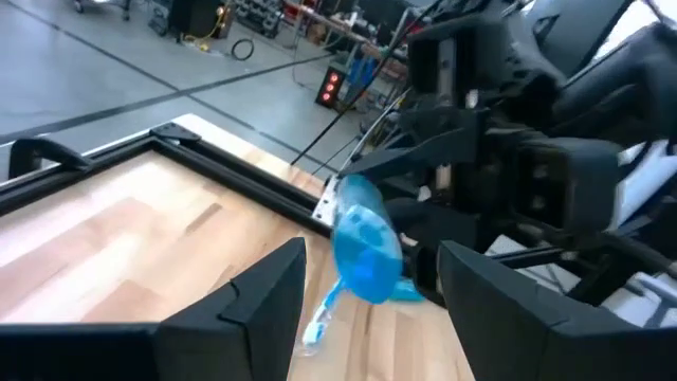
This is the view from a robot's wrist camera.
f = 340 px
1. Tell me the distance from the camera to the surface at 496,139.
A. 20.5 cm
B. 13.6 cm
A
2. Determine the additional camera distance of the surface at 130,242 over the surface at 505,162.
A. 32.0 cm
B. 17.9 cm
B
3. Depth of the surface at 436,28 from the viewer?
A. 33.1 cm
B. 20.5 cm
B
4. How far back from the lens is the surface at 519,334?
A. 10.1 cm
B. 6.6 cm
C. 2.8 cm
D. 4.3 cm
B
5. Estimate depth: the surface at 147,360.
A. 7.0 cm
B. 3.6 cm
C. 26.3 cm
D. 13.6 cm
B
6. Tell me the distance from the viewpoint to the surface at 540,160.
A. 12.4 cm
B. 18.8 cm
B
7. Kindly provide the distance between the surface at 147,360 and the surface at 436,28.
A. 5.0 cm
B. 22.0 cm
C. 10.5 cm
B
